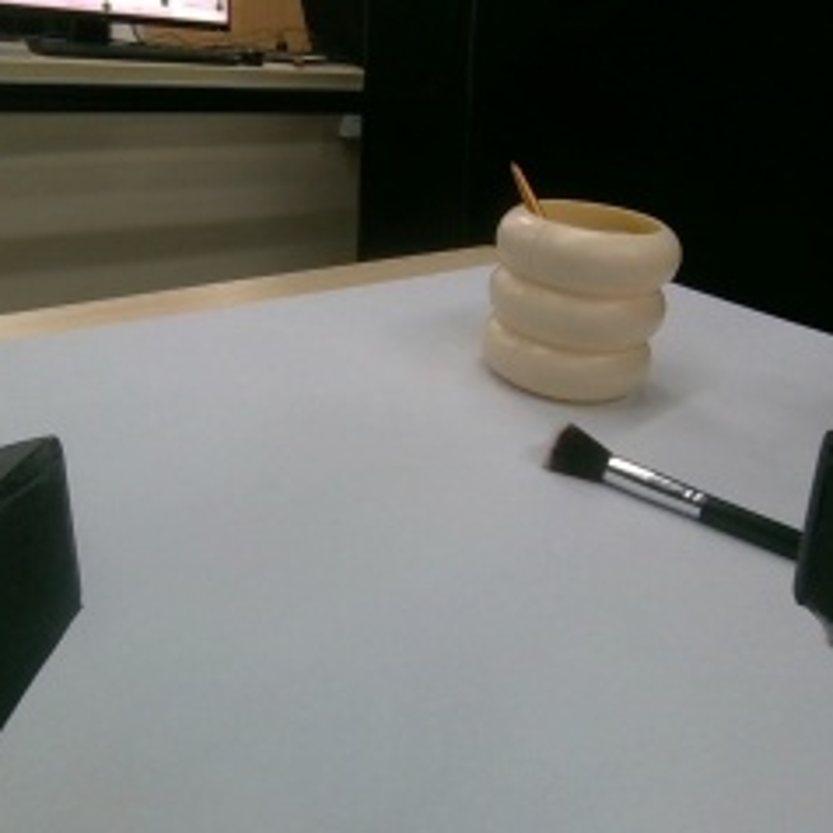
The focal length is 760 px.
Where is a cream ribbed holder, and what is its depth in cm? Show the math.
Location: (589, 253)
Edge pixels: (490, 283), (662, 318)
Apparent size = √((662 − 490)² + (318 − 283)²) = 176 px
Physical size ≈ 9.7 cm
Distance from the camera = focal length × physical size ÷ apparent size = 760 × 9.7 ÷ 176 = 41.9 cm
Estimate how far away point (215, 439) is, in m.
0.366
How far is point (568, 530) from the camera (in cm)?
32.4
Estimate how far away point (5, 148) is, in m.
1.423
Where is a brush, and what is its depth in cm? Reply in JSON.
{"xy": [586, 460], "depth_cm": 36.1}
